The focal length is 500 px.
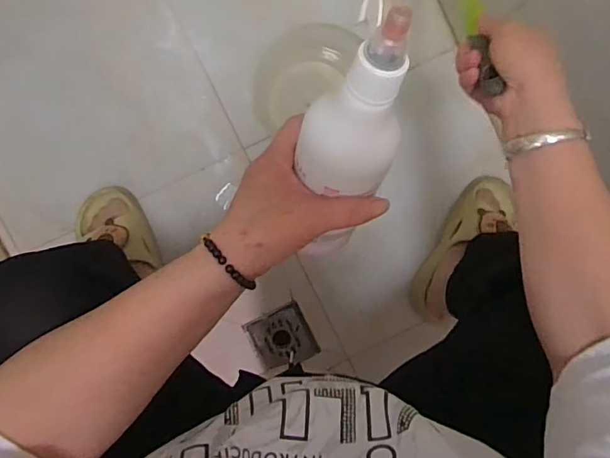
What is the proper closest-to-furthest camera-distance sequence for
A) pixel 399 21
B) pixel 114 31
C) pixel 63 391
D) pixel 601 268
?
pixel 399 21, pixel 63 391, pixel 601 268, pixel 114 31

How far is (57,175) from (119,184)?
10.0cm

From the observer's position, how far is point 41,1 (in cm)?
78.7

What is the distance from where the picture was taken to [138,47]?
798 millimetres

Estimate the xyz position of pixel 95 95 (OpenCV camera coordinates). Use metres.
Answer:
(-0.336, -0.213, 0.804)

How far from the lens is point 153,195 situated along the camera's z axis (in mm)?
813

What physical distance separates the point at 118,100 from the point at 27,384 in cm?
59.4

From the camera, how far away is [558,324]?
0.37 metres

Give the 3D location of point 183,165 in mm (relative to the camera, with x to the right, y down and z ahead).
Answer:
(-197, -102, 811)

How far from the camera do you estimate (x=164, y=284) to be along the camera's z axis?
1.088ft

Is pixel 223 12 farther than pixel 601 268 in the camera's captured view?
Yes

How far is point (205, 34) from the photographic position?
0.80 m

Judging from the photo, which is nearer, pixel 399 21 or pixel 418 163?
pixel 399 21

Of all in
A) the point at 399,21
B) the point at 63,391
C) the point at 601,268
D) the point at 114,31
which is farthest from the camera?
the point at 114,31

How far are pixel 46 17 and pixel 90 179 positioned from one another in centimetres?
25.9

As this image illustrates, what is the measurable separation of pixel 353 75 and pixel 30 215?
0.69m

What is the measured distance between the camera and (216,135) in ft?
2.65

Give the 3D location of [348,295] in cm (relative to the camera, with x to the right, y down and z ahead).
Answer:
(7.3, 11.3, 85.5)

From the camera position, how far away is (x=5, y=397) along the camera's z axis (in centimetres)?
31.0

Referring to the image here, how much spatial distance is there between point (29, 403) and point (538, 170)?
387 mm

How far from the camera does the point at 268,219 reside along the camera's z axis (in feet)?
1.07

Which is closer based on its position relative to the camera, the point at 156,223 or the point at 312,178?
the point at 312,178

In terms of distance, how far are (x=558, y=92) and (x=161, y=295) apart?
0.33 meters
